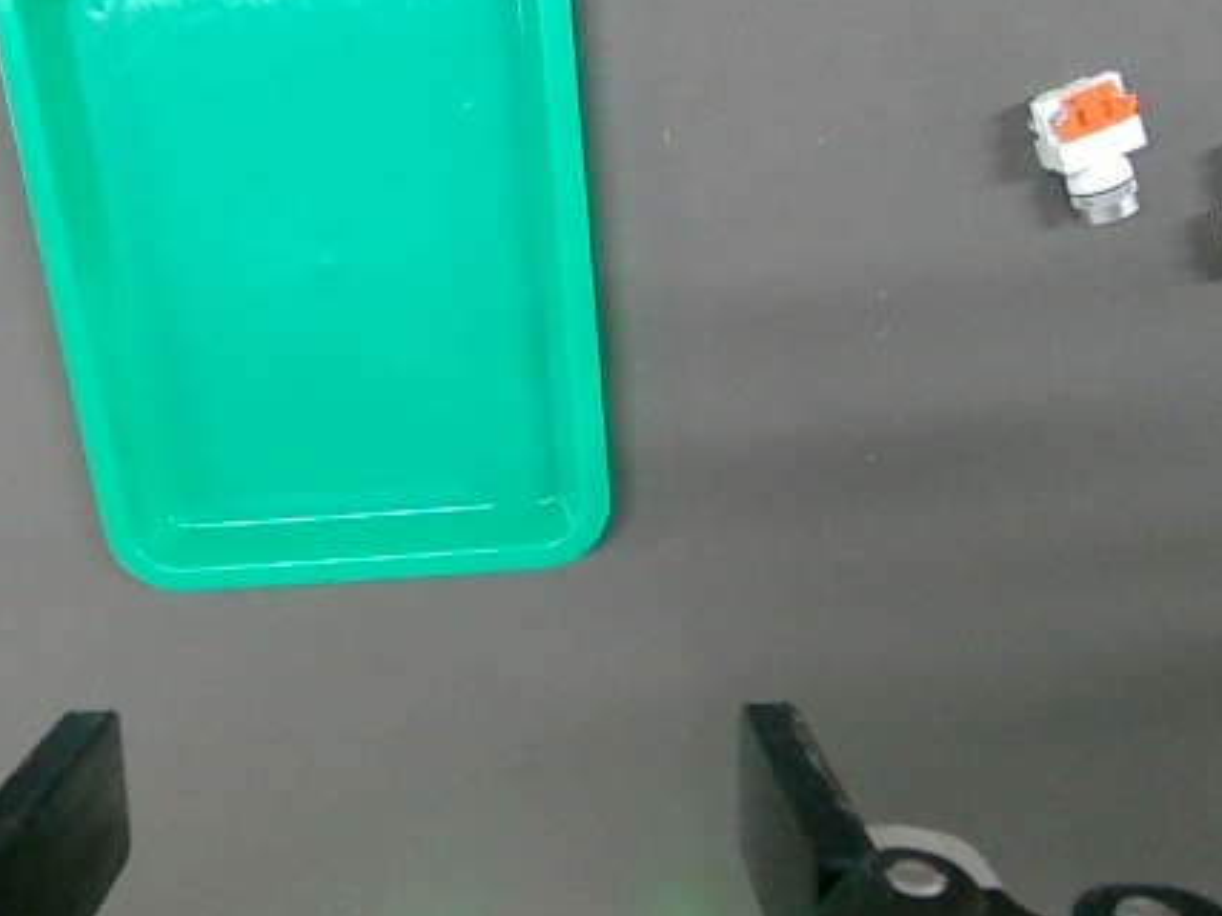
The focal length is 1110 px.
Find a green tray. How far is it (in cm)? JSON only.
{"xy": [299, 110], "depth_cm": 53.7}
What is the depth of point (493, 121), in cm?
53.3
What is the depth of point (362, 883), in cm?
67.1
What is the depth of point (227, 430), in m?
0.587
